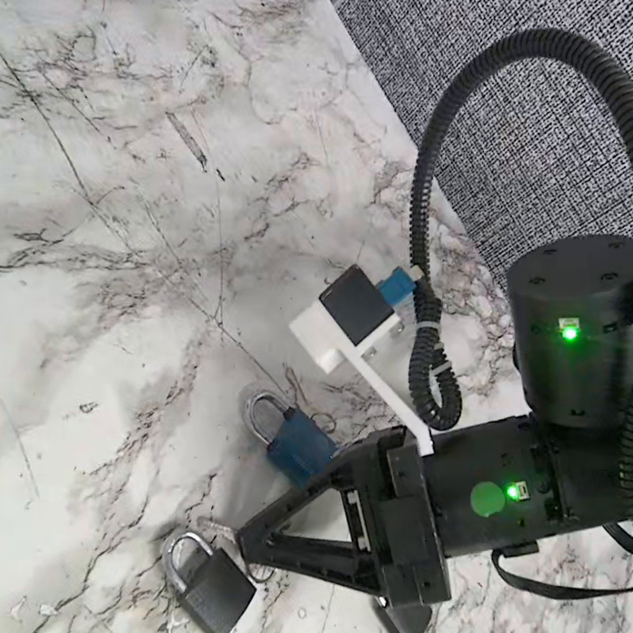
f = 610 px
[request] Which direction must the dark grey padlock at column 214, row 588 be moved, horizontally, to be centred in the photograph?
[reply] Right.
[request] Fingers open to 20 millimetres. Is the dark grey padlock at column 214, row 588 too wide for them?
[reply] Yep.
[request] Considering only the vertical axis of the image, is the dark grey padlock at column 214, row 588 down or up from the blue padlock at column 298, row 448?
[reply] Down.
